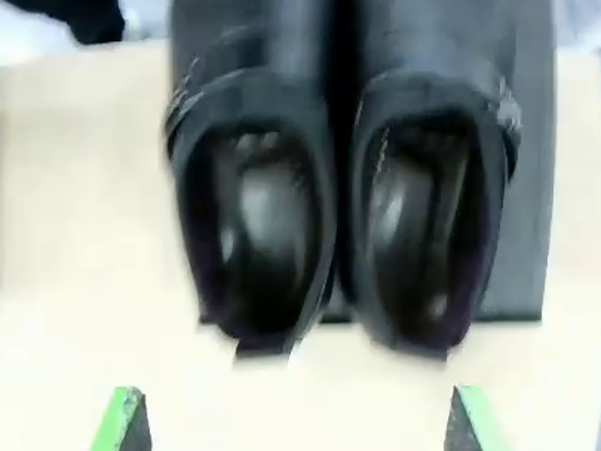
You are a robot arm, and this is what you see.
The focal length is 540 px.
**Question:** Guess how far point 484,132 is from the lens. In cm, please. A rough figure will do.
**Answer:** 19 cm

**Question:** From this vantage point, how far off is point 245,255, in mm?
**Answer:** 233 mm

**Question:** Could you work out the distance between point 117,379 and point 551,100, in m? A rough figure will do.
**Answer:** 0.35 m

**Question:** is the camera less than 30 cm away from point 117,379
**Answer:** No

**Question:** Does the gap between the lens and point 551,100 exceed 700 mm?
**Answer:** No

